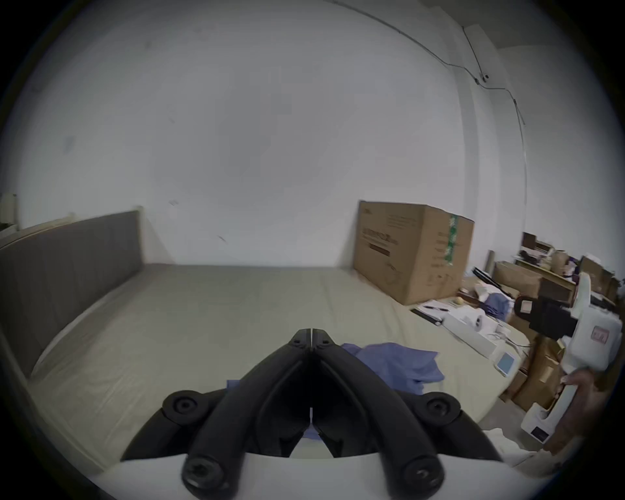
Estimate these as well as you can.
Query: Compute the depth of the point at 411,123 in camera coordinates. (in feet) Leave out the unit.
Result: 4
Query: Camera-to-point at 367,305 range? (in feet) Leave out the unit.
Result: 3
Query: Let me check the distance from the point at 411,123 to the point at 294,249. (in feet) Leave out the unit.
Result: 5
